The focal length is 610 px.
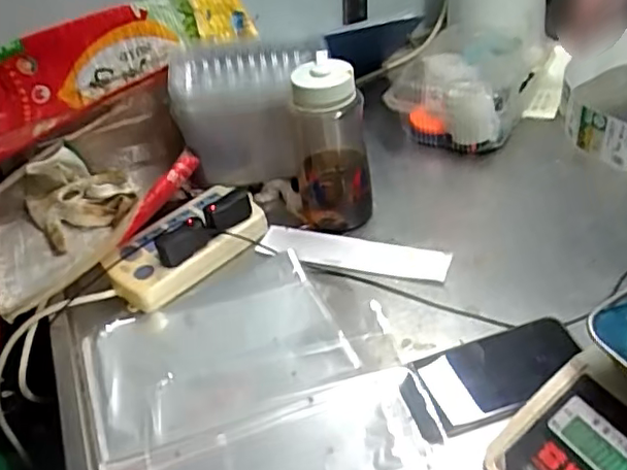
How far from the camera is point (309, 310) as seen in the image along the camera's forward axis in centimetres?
63.2

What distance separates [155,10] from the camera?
3.332ft

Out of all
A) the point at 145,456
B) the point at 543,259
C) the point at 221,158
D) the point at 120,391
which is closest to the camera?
the point at 145,456

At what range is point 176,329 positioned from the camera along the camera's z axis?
0.649 m

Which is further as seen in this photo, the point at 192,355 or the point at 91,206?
the point at 91,206

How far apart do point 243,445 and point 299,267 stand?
22.4 centimetres

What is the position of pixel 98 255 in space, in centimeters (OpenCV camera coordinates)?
(-24.0, 2.2, 68.4)

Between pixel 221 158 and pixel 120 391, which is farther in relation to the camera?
pixel 221 158

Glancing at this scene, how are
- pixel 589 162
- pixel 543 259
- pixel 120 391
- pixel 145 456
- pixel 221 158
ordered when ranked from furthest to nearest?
pixel 221 158 → pixel 589 162 → pixel 543 259 → pixel 120 391 → pixel 145 456

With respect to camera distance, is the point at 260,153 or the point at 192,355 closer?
the point at 192,355

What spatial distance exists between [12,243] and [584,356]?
67.0 cm

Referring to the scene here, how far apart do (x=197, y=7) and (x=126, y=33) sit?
12.4 centimetres

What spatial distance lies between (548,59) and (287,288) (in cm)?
50.7

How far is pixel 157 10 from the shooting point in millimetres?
1010

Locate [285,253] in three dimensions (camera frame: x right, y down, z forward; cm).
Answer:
(-3.2, 2.0, 68.8)

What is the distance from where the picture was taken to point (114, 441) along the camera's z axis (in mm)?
546

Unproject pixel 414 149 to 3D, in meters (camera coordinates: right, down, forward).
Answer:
(0.141, -0.119, 0.856)

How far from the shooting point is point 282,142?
2.440 feet

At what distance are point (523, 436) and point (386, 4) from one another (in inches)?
31.39

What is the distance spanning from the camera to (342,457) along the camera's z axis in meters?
0.508

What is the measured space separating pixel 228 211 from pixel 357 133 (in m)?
0.175

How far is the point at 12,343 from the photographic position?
0.660 m

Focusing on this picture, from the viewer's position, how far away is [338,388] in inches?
21.50
